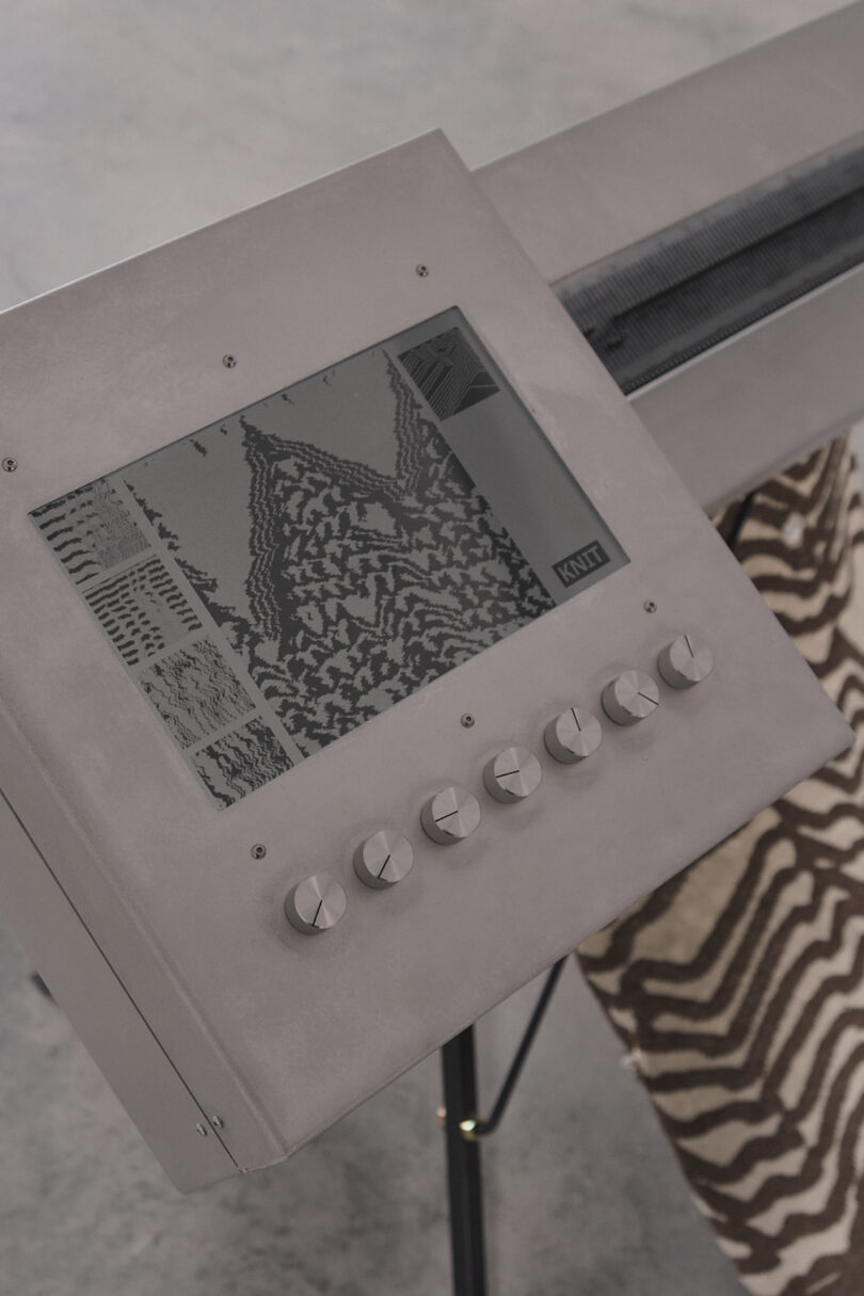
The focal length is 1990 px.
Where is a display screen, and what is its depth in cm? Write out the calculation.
Location: (326, 553)
Endpoints: (114, 645), (555, 453)
Span in pixels = sqrt((555 - 114)^2 + (645 - 453)^2) = 481 px
Physical span: about 18.5 cm
Distance = focal length * physical span / span in pixels = 1990 * 18.5 / 481 = 76.5 cm
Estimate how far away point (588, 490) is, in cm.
81.2
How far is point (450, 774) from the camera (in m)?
0.761
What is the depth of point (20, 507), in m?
0.725
